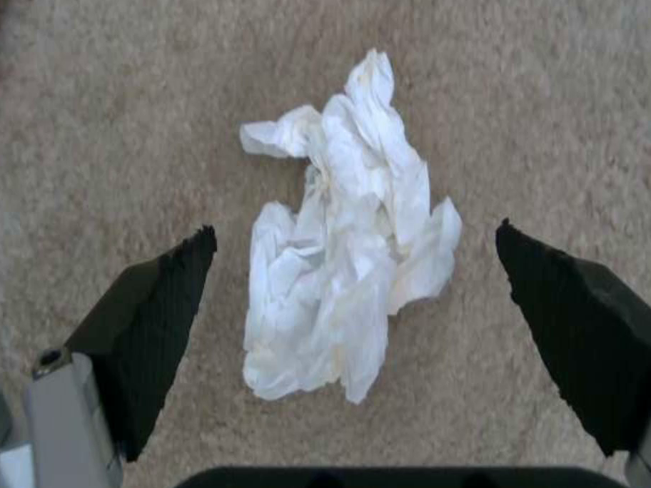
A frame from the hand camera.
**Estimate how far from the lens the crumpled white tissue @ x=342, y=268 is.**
Roughly 11.7 cm.

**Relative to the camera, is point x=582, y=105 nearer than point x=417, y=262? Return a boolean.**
False

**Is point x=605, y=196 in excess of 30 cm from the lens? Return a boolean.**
False

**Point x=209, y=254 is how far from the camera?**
I'd estimate 12.3 cm.

